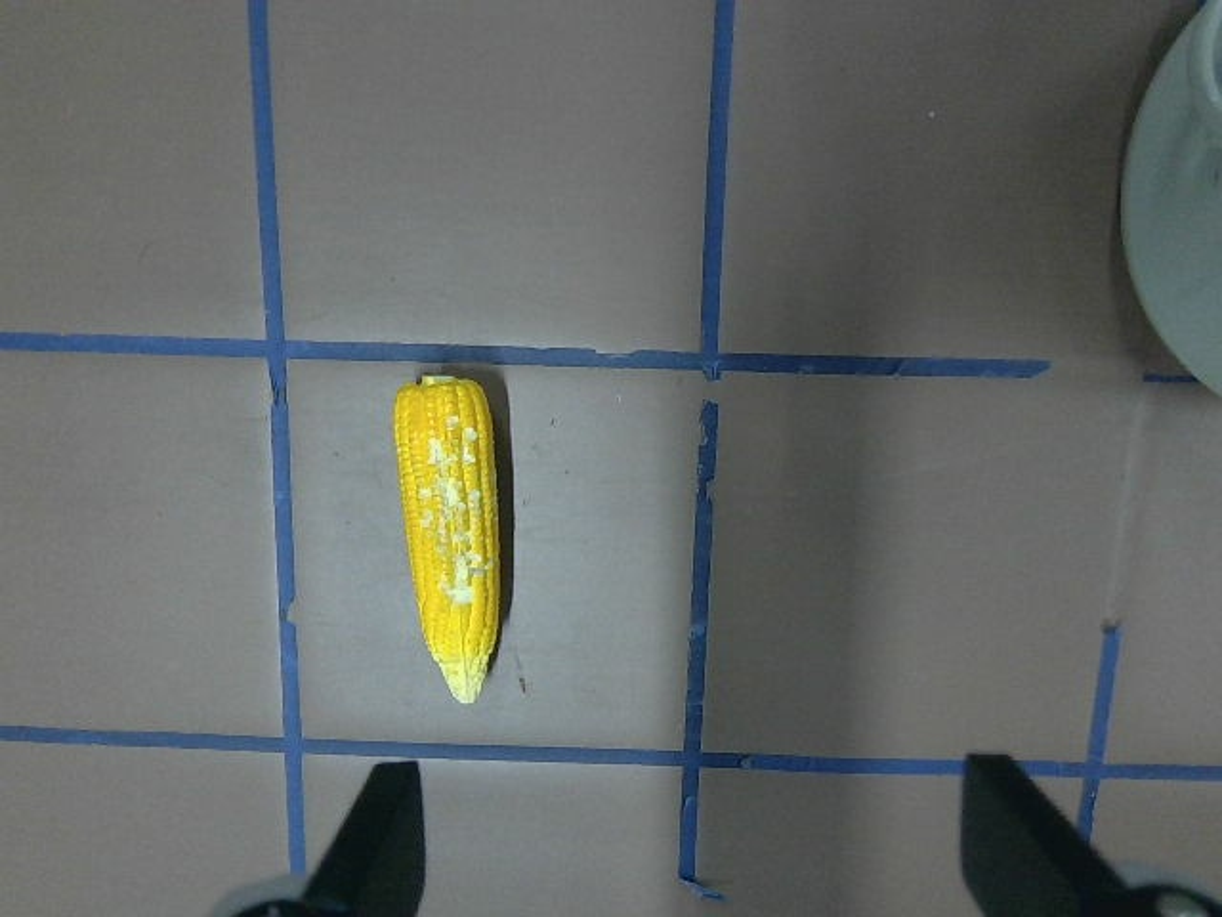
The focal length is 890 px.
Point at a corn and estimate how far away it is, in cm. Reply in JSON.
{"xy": [455, 533], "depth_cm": 45.6}
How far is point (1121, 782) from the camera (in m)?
0.528
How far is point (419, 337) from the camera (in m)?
0.483
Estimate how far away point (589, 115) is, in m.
0.458
